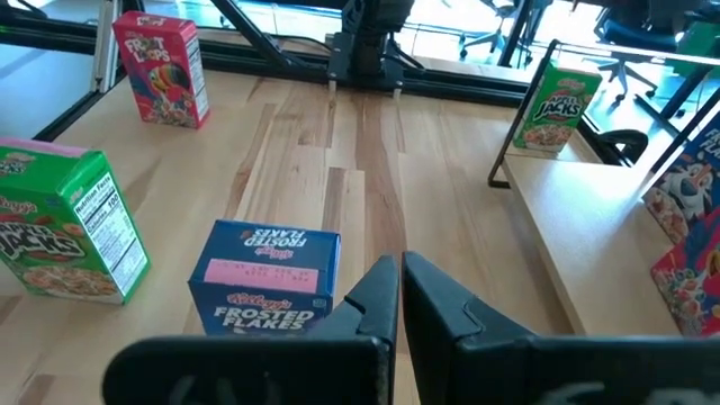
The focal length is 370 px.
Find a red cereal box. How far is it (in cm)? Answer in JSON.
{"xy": [159, 43], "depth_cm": 39.4}
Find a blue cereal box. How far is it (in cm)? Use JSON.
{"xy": [261, 282], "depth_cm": 17.8}
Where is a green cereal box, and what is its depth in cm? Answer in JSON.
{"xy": [73, 254], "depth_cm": 24.1}
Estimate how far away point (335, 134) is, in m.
0.502
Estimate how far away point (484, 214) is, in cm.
42.2
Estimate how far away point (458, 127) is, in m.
0.564
